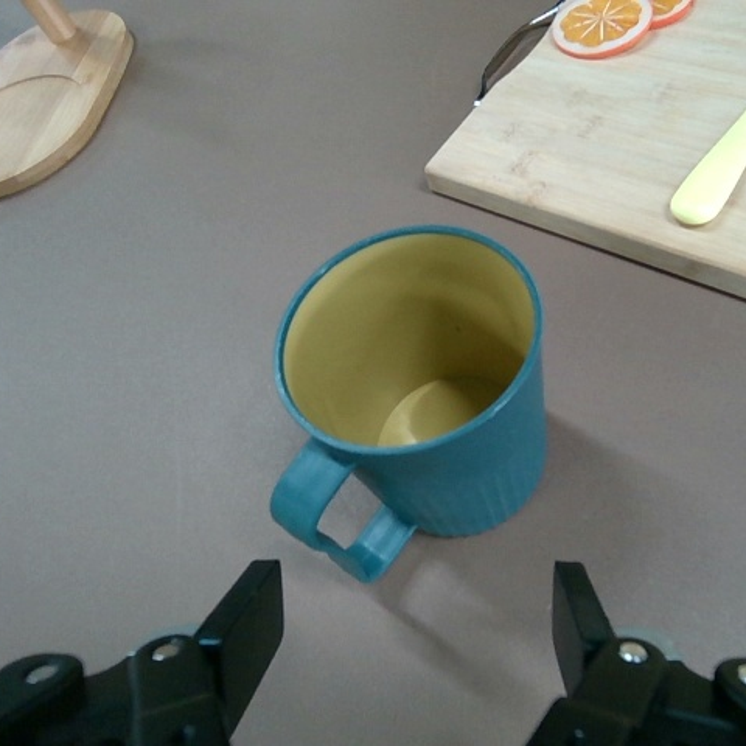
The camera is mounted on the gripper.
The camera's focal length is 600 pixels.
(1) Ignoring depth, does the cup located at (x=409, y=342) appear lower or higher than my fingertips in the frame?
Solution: higher
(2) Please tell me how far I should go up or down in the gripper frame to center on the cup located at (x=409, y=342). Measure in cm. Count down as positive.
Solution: -7.0
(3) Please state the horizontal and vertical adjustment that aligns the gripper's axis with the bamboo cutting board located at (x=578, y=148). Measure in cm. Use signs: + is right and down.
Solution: 7.6, -17.1
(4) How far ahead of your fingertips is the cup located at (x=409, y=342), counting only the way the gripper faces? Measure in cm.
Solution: 9.0
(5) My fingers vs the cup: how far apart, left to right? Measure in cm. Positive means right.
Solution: -0.8
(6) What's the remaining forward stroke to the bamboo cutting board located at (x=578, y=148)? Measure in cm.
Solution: 17.1
